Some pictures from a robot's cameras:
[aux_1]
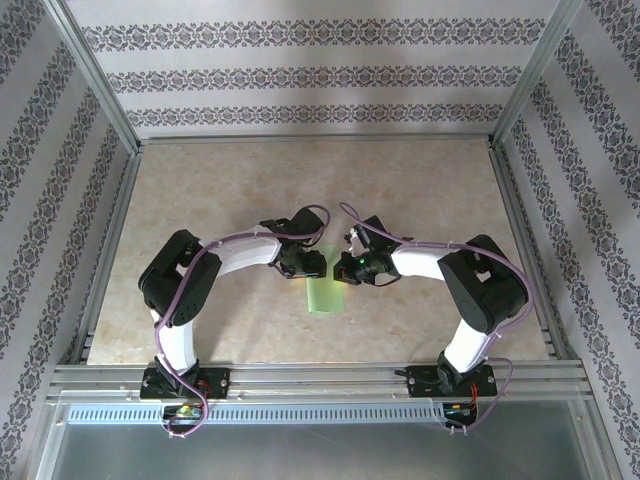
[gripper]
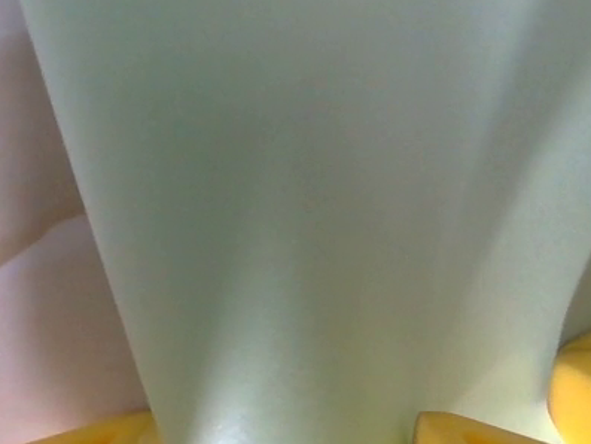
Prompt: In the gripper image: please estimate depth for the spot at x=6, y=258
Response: The distance from the camera to the spot at x=6, y=258 is 3.0 inches.

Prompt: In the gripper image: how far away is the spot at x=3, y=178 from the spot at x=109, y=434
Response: A string stretched from the spot at x=109, y=434 to the spot at x=3, y=178 would measure 1.5 inches.

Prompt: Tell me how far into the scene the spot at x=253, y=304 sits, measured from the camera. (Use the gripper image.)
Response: The distance from the camera to the spot at x=253, y=304 is 3.4 inches.

